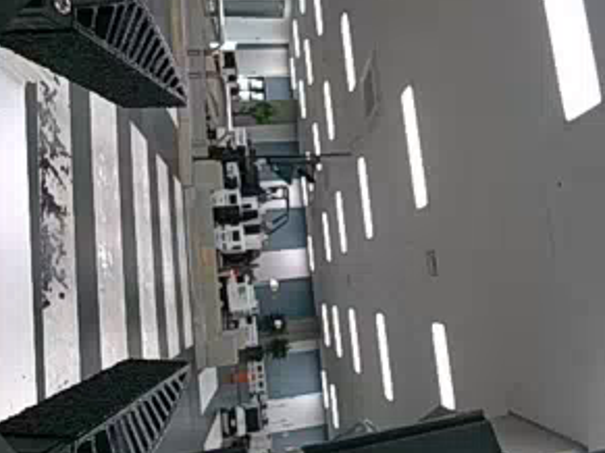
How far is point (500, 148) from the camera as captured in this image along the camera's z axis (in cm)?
292.3

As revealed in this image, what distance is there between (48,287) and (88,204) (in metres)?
0.786

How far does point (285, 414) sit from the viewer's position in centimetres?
1290.5

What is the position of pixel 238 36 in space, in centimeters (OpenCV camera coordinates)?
(-177.1, -537.2, 1304.0)

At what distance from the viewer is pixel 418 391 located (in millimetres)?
5100

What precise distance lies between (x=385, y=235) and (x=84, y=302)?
405.7cm

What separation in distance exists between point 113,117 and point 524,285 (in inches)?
131.48

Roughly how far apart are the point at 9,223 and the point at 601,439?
2640 millimetres

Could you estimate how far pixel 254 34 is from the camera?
12.927 metres

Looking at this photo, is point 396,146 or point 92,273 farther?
point 396,146

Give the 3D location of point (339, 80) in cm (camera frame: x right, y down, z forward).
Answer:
(69.2, -263.6, 811.1)

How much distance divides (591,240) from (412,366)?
3.583 metres

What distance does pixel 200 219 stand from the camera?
24.470 feet

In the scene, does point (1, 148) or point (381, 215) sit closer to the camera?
point (1, 148)

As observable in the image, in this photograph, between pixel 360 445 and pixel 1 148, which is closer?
pixel 1 148

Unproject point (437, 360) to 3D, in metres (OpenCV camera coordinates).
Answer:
(1.357, 1.346, 4.384)

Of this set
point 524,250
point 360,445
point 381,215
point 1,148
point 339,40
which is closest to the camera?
point 1,148

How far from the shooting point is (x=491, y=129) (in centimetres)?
301.2

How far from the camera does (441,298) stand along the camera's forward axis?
13.772 ft

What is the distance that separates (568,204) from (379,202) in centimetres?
408.3

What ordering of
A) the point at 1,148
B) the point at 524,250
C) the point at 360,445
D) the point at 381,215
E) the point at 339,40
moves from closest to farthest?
the point at 1,148
the point at 360,445
the point at 524,250
the point at 381,215
the point at 339,40

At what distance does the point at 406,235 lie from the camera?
5.158m

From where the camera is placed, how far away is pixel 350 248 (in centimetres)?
859.5
